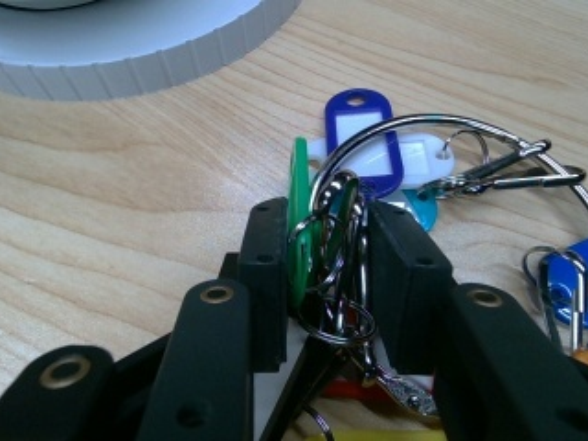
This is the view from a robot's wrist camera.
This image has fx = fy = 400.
Q: Tell me which of the green tag at 300,212 and point 87,149 sits nearer to the lens.
A: The green tag at 300,212.
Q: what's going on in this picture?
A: a black two-fingered gripper is closing around a bunch of metal rings and clips with colorful plastic tags attached.
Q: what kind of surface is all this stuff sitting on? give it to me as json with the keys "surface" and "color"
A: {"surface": "wood-grain tabletop", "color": "light tan"}
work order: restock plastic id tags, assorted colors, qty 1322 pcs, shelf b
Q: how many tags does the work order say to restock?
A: the work order says 1322 pcs.
Q: Quick check: how far is the point at 419,184 from the green tag at 300,212? Give it in centimeters.
A: 4.1 cm.
Q: What's the z-distance of the point at 419,184 from the camera? Give it in centimeters.
A: 11.5 cm.
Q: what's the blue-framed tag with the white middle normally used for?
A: labeling keys
Q: What's the depth of point 574,113 in this frame? Give it in centimeters.
A: 13.9 cm.
